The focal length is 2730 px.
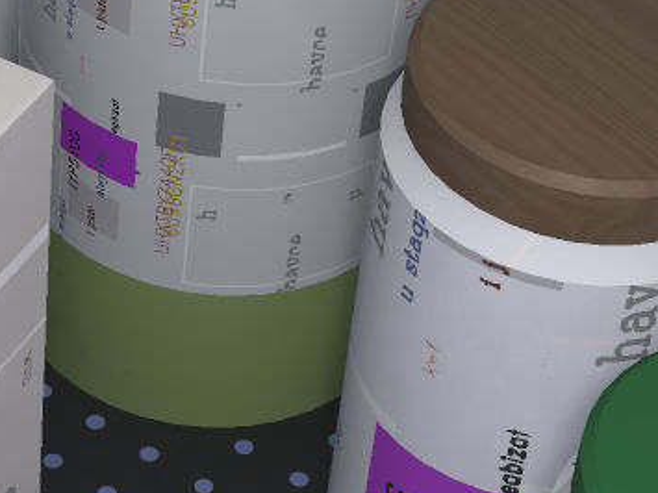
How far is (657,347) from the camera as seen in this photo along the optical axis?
486mm

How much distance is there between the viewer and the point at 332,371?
1.946ft

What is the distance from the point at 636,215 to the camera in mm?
464

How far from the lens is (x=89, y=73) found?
0.536 meters
